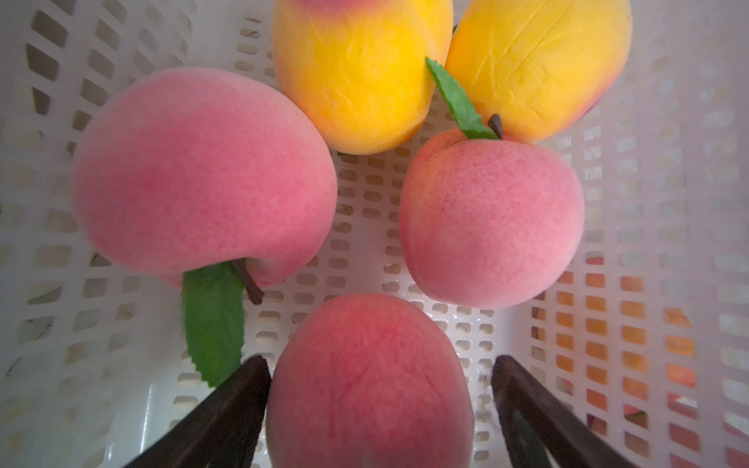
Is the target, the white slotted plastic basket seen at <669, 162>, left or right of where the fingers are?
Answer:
Right
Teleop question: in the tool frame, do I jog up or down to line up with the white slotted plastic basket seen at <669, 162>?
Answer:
Up
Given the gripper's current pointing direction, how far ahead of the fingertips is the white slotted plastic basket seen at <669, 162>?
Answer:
2.1in
